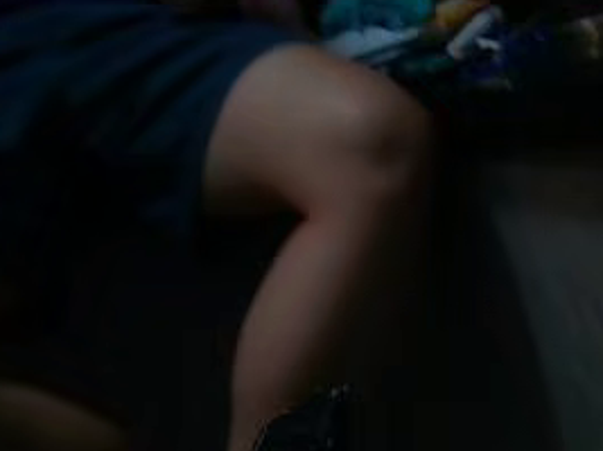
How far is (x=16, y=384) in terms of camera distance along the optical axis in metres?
0.723

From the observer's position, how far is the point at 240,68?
79.3 centimetres

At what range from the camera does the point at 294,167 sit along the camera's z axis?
0.729 meters

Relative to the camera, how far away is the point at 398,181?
0.686m

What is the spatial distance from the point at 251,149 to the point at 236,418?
219 mm

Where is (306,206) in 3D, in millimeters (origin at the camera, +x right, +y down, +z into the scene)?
(4, -16, 727)

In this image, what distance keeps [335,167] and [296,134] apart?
0.158ft

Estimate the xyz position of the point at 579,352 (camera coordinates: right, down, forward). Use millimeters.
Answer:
(214, 97, 687)

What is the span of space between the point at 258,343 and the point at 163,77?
26.9 cm

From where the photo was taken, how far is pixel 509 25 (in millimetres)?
845

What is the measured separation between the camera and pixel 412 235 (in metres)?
0.704

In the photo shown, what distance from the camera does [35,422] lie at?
71.1 centimetres

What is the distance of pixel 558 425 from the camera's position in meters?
0.767

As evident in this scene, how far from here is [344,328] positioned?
0.695 meters

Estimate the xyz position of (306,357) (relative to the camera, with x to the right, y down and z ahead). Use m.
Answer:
(0.003, 0.099, 0.695)

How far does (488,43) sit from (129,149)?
13.27 inches

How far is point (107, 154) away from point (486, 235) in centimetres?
35.6
